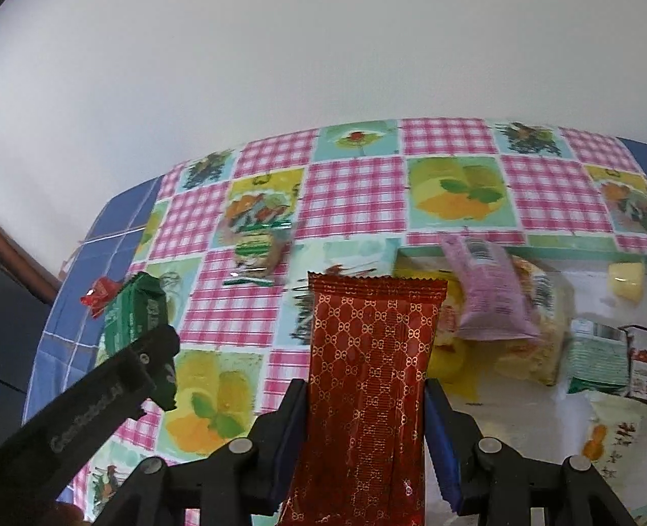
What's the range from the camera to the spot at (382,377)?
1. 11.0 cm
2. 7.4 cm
1. 11.0 cm
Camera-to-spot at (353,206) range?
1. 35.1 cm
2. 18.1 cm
1. 35.1 cm
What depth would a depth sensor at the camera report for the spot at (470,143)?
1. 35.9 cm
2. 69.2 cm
1. 35.9 cm
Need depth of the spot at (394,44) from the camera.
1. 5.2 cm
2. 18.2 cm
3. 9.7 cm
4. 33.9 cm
4. 33.9 cm
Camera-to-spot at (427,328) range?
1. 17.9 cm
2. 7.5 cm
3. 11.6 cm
3. 11.6 cm
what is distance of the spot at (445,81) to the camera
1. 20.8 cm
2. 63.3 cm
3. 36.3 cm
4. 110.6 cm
3. 36.3 cm
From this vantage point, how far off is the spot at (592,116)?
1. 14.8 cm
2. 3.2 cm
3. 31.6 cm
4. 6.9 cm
3. 31.6 cm
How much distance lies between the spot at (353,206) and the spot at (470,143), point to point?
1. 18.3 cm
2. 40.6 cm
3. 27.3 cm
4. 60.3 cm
1. 18.3 cm
